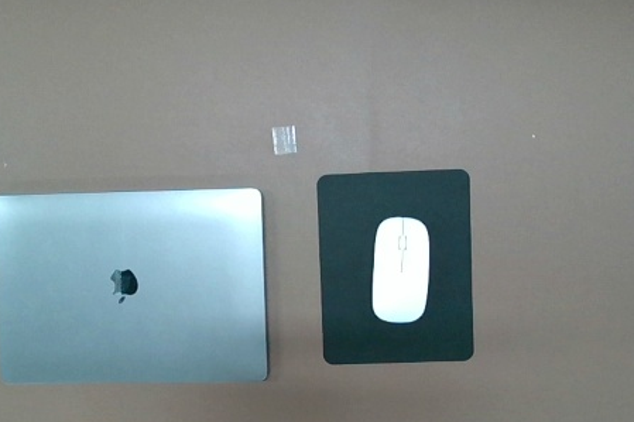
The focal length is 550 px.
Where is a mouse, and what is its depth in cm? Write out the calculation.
Position in the image: (401, 237)
Edge pixels: (398, 323), (403, 218)
Apparent size = √((403 - 398)² + (323 - 218)²) = 105 px
Actual size ≈ 11.3 cm
Distance from the camera = focal length · actual size / apparent size = 550 · 11.3 / 105 = 59.2 cm
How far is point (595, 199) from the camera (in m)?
0.579
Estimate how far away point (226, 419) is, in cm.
61.1
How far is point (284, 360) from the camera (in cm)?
60.4
